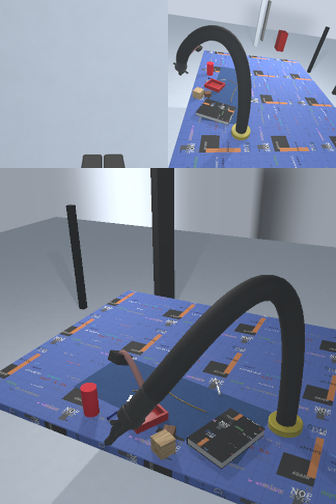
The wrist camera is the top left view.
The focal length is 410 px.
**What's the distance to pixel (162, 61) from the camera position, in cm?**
94.5 centimeters

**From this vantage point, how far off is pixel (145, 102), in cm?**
97.1 centimeters

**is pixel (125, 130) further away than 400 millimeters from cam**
Yes

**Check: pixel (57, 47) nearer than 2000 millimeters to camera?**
Yes

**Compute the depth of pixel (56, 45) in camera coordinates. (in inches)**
42.5 inches

